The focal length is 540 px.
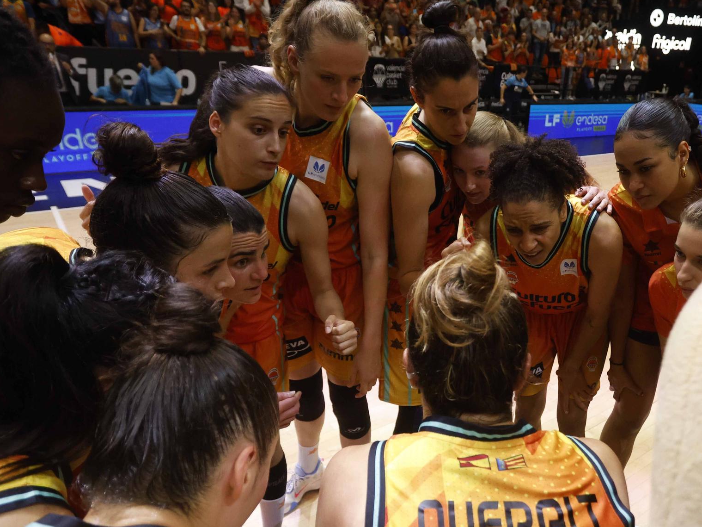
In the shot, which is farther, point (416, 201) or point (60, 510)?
point (416, 201)

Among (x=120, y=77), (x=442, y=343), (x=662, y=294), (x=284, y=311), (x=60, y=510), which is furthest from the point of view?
(x=120, y=77)

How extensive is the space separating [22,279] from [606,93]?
1472 centimetres

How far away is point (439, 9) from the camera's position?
206 cm

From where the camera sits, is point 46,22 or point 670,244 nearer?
point 670,244

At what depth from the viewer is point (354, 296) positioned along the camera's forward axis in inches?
90.7

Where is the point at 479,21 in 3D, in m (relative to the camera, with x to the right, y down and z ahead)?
(2.85, -5.35, 12.05)

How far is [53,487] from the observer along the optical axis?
842mm

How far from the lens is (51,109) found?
0.98 metres

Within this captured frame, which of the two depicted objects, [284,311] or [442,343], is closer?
[442,343]

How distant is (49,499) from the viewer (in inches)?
32.0

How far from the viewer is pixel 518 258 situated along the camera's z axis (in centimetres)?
202

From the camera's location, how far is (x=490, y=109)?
992 cm

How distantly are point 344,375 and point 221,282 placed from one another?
874mm

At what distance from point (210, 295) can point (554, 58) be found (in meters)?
13.6

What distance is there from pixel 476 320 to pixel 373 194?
38.7 inches

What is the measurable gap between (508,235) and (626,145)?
0.49 metres

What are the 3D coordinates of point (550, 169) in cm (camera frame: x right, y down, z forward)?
(67, -32, 182)

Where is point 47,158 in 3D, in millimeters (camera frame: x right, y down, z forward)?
(-3105, -1071, 5693)

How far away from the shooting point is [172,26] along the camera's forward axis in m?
8.00

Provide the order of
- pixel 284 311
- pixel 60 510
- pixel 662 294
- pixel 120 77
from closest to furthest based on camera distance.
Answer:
pixel 60 510 → pixel 662 294 → pixel 284 311 → pixel 120 77

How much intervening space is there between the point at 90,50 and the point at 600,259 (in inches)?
257

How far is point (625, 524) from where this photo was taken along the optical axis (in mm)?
983
